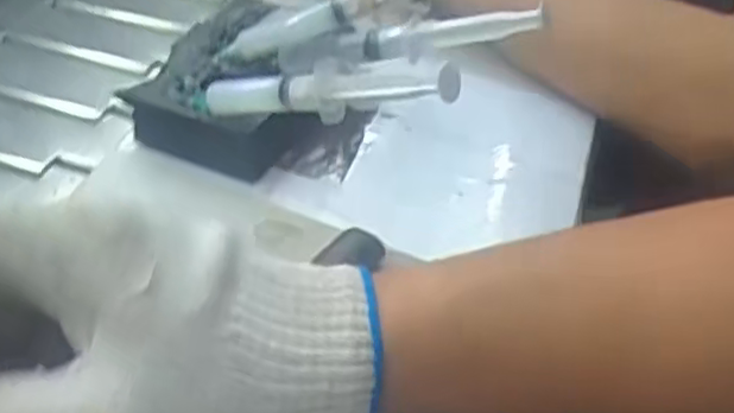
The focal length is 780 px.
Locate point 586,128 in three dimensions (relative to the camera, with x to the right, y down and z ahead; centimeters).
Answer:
(13.6, -4.8, 48.7)

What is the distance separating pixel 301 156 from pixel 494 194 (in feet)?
0.362

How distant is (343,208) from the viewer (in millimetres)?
407

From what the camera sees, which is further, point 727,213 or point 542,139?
point 542,139

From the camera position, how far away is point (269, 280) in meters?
0.267

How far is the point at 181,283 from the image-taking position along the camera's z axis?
0.811 ft

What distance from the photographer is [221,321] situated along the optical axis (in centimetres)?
24.7

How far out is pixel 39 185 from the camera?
1.579 ft

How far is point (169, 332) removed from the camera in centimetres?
24.0

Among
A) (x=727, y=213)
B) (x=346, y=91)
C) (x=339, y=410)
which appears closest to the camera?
(x=339, y=410)

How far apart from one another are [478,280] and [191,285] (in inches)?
3.75

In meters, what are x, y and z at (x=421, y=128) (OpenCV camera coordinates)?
(0.032, -0.046, 0.461)

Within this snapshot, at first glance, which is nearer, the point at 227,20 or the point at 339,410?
the point at 339,410

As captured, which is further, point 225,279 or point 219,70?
point 219,70

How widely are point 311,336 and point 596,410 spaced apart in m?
0.114

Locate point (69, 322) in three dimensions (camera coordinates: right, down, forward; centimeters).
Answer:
(-9.4, 3.7, 24.8)

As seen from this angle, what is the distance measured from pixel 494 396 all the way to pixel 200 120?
21.4 centimetres

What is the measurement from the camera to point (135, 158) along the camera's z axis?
431 millimetres

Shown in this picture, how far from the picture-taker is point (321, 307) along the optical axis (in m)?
0.265

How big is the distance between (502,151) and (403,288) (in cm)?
20.1

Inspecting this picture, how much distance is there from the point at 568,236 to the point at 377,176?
14.3 cm

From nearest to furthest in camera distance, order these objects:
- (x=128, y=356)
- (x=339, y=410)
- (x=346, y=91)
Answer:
(x=128, y=356) < (x=339, y=410) < (x=346, y=91)

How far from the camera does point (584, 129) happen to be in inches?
19.15
